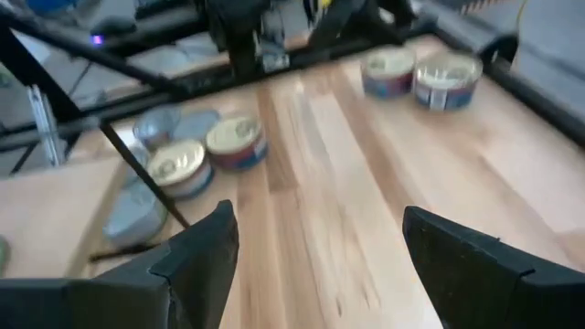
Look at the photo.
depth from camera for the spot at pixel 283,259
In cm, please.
31.4 cm.
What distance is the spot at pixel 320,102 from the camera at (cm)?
49.7 cm.
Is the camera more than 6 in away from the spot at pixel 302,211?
Yep.
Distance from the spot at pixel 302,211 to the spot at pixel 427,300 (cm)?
15.7 cm.
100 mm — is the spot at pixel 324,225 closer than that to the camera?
Nope.
